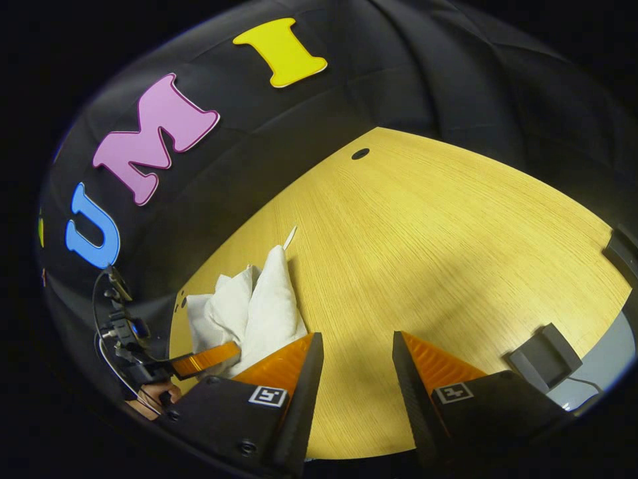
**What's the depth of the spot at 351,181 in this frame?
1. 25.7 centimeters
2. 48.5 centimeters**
2. 48.5 centimeters

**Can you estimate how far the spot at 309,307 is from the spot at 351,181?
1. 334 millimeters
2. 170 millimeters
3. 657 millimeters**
1. 334 millimeters

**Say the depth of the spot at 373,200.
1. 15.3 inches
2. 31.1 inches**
1. 15.3 inches

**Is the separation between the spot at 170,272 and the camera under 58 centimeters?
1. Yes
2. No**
2. No

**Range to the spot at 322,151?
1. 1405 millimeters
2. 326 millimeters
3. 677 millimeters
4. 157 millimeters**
3. 677 millimeters

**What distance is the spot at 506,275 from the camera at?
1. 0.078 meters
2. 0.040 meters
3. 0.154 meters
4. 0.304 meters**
3. 0.154 meters

